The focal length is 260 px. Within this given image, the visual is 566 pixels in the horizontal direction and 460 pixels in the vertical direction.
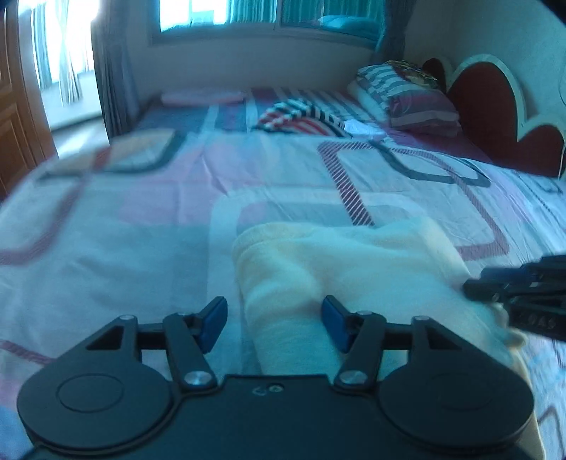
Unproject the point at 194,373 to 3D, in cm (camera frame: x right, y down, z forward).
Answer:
(-2.2, 3.6, 6.3)

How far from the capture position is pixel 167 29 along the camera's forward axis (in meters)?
1.22

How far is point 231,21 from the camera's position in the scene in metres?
1.27

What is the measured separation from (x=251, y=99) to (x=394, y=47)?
1.16 meters

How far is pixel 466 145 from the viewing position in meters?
1.19

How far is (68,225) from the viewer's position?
0.712ft

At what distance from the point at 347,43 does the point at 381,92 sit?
0.56 m

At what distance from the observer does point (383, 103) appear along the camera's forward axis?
124.9cm

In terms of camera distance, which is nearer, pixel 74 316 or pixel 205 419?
pixel 205 419

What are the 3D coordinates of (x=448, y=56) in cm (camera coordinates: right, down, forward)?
(123.9, -132.9, 124.7)

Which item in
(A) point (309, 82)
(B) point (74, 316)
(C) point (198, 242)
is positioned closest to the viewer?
(B) point (74, 316)

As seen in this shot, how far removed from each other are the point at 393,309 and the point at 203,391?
5.37 inches

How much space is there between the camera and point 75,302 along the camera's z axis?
0.16 meters

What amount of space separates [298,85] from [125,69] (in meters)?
1.18

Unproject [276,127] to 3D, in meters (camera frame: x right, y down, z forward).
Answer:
(-0.001, -0.361, 0.792)

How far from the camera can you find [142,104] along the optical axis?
1.45 metres

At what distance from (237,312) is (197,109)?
1.36 m

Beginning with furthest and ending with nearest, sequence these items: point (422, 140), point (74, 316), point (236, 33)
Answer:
point (236, 33) > point (422, 140) > point (74, 316)

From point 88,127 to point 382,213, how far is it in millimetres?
3493

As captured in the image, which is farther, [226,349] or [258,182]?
[258,182]

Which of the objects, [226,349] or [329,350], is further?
[226,349]

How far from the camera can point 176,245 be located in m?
0.22

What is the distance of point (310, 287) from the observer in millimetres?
163
